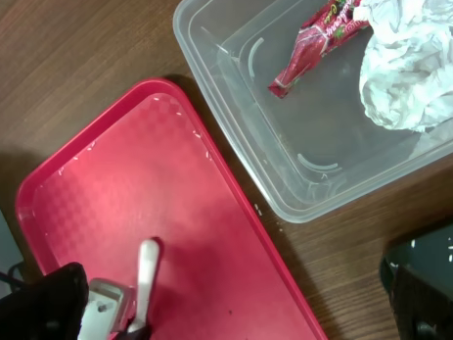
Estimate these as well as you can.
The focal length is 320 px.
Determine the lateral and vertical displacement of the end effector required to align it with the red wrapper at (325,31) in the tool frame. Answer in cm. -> Right 7.5cm, up 6.0cm
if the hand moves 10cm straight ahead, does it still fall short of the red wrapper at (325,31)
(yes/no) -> Yes
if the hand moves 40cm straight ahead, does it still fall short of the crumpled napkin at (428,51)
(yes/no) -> No
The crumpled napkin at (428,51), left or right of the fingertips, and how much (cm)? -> Right 15.2cm
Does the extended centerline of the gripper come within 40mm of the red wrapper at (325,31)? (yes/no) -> No
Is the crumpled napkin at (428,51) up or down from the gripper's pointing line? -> Up
